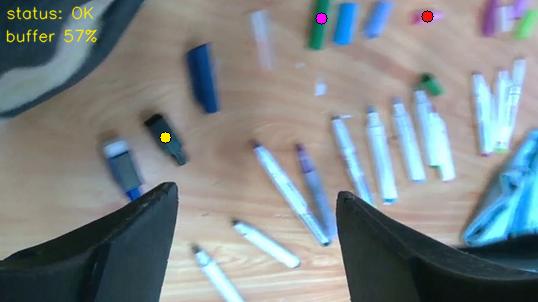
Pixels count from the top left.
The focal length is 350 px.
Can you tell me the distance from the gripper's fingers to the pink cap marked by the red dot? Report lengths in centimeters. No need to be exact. 28 cm
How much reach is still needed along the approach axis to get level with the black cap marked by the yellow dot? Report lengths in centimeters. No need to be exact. 5 cm
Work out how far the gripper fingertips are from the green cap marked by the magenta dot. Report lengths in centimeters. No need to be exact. 16 cm
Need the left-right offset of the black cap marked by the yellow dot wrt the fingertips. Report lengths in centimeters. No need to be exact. Left 5 cm
